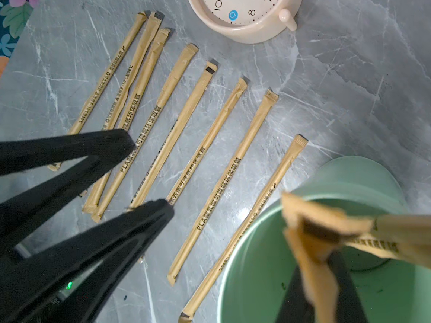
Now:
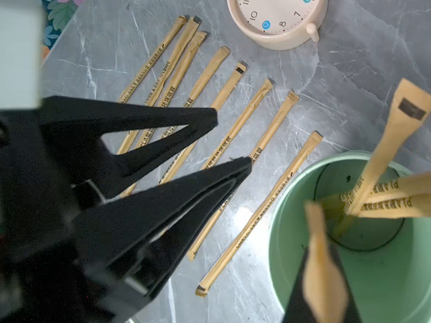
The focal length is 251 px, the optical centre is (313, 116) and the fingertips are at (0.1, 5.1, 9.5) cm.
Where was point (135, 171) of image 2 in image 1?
[15, 227]
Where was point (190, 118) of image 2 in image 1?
[87, 148]
